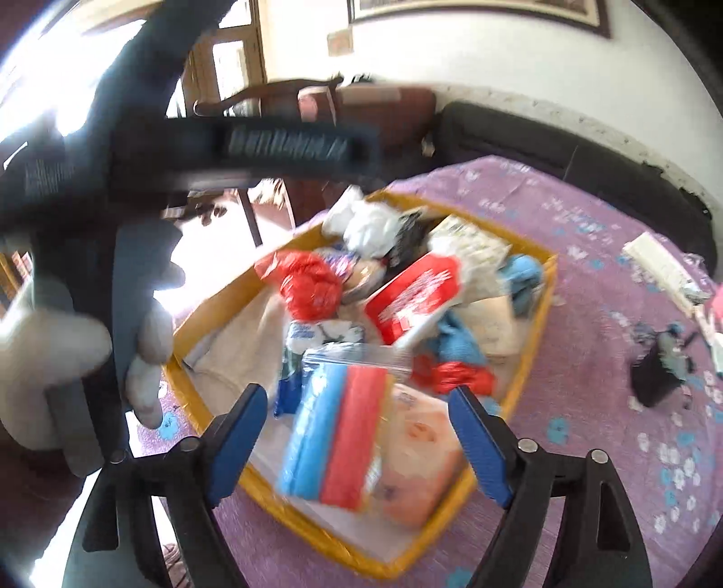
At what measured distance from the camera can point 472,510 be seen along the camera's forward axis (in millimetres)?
129

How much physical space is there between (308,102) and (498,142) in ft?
3.311

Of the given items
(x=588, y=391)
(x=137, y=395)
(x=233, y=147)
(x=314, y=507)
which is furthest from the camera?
(x=588, y=391)

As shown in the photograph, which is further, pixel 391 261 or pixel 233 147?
pixel 391 261

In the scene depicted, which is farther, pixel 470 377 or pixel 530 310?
pixel 530 310

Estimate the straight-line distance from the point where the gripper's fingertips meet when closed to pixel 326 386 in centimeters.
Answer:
2.7

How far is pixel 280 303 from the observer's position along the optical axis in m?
0.218

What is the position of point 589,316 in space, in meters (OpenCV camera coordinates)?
(0.250, 0.005, 0.222)

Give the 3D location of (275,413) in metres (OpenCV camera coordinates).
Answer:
(-0.051, 0.063, 0.159)

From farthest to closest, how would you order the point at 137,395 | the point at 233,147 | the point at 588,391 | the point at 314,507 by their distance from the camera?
1. the point at 588,391
2. the point at 314,507
3. the point at 137,395
4. the point at 233,147

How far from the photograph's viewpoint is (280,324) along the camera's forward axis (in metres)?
0.209

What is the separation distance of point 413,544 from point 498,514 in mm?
72

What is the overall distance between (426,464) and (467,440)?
0.055 meters

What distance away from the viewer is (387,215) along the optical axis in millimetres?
247

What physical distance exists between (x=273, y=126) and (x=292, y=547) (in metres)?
0.198

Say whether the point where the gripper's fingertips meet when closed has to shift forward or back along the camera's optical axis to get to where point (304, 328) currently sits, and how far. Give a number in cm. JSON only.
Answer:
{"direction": "forward", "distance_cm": 6.0}

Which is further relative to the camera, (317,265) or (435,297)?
(317,265)

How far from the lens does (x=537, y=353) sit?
0.203m

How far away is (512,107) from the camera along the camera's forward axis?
112.4 centimetres

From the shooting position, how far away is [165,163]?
49 mm

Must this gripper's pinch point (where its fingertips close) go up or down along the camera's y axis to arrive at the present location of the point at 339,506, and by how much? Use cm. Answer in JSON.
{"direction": "down", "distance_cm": 5.7}

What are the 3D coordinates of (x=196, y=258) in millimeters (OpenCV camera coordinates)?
(-1210, -402, 1817)

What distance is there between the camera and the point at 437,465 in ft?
0.426

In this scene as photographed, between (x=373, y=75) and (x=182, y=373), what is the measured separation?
238.3cm

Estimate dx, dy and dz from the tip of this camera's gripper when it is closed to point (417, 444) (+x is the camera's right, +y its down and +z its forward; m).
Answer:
(0.033, 0.037, 0.010)

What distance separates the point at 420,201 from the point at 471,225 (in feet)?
0.259

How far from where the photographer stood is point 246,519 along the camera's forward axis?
124 millimetres
